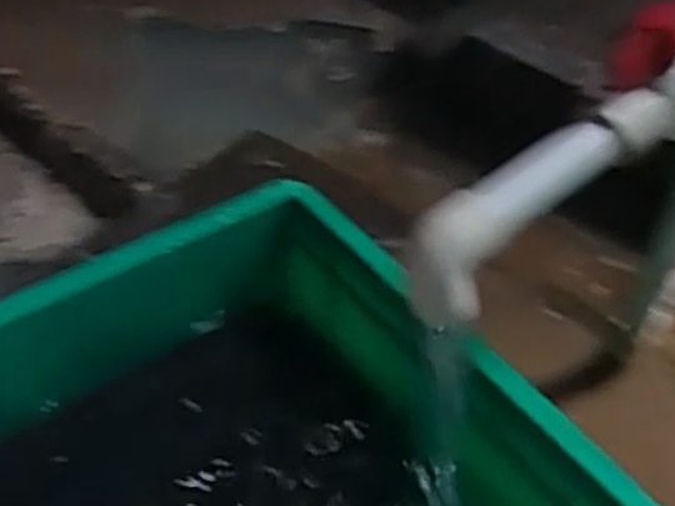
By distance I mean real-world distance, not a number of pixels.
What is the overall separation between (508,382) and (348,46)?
944mm

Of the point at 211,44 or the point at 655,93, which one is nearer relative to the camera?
the point at 655,93

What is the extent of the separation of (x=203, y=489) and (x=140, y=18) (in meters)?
1.03

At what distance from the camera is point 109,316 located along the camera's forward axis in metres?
0.68

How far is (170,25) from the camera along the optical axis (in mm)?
1451

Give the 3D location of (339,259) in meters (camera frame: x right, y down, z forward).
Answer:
(0.001, 0.005, 0.724)

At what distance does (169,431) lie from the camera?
27.10 inches

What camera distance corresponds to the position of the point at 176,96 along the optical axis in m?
1.47

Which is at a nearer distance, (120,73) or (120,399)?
(120,399)

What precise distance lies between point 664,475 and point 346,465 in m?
0.32

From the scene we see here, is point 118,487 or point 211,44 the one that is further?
point 211,44

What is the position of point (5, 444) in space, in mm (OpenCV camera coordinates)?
(-243, 140, 668)

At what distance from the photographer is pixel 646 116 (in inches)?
19.46

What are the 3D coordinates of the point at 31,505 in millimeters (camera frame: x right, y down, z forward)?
(-211, 174, 633)

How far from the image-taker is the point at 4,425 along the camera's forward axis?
2.192 ft

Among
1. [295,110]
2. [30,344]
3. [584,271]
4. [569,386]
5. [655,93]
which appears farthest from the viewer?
[295,110]

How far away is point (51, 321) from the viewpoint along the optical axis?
2.132 ft

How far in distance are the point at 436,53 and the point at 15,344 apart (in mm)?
816

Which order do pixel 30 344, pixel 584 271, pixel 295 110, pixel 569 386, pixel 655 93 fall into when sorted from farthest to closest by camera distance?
pixel 295 110
pixel 584 271
pixel 569 386
pixel 30 344
pixel 655 93

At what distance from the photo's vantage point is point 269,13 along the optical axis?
5.310ft

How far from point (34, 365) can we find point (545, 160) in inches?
15.64

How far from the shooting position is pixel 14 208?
3.719 feet

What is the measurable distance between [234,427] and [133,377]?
9.5 cm
